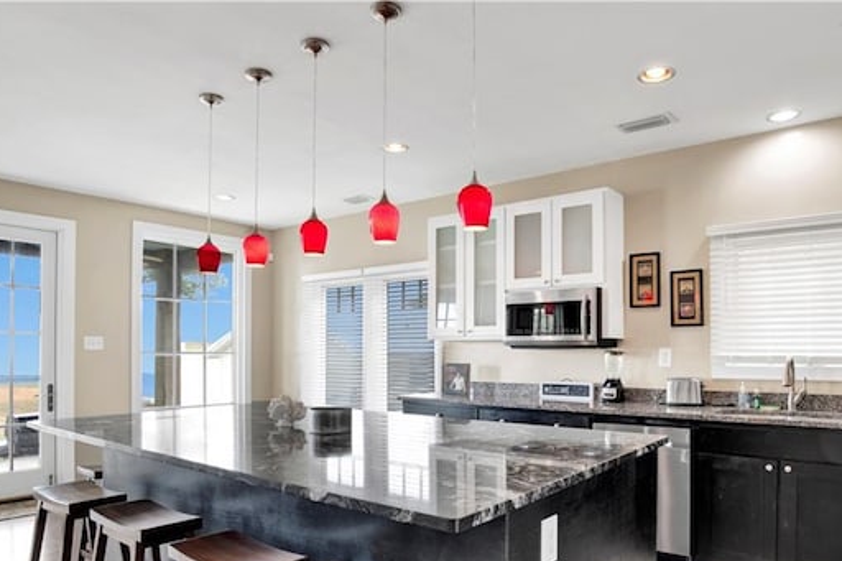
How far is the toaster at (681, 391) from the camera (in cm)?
387.9
